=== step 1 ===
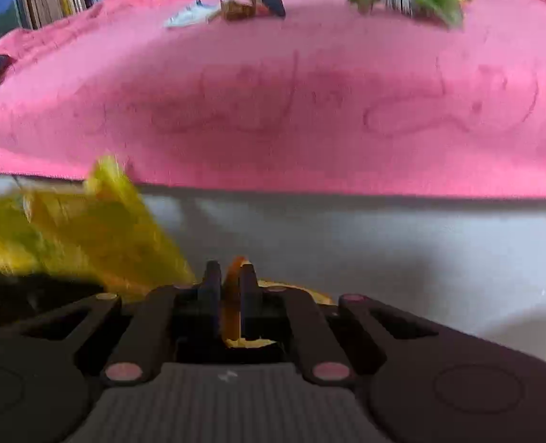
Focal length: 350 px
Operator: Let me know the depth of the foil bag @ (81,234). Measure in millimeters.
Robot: 178
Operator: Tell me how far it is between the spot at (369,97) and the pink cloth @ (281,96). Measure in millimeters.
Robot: 50
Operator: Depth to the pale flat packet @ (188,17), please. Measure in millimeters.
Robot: 373
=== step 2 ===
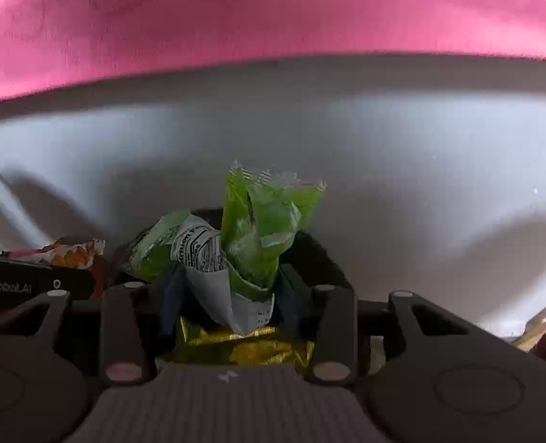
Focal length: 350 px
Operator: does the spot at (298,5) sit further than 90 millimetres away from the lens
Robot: yep
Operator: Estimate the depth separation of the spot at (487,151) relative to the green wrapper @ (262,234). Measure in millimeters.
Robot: 128
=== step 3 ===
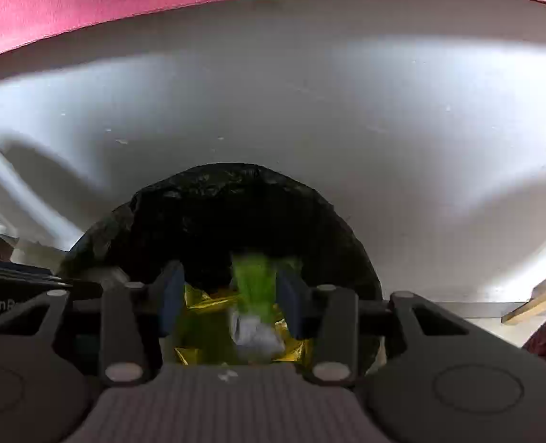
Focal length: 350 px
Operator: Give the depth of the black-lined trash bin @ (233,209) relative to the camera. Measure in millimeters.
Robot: 360
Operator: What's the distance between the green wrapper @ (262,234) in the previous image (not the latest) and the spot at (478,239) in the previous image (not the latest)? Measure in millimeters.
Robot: 321
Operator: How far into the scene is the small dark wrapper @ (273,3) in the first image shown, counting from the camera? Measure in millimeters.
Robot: 302
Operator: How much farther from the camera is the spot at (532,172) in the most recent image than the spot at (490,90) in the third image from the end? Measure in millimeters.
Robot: 133
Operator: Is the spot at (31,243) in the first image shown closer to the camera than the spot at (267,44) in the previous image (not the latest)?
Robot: yep
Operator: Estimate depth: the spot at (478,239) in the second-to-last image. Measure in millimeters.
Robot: 351
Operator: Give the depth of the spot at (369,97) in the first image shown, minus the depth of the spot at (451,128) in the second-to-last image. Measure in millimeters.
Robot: -75
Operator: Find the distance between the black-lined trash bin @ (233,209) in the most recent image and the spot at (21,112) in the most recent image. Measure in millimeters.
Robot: 283
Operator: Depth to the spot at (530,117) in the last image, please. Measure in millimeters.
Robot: 236
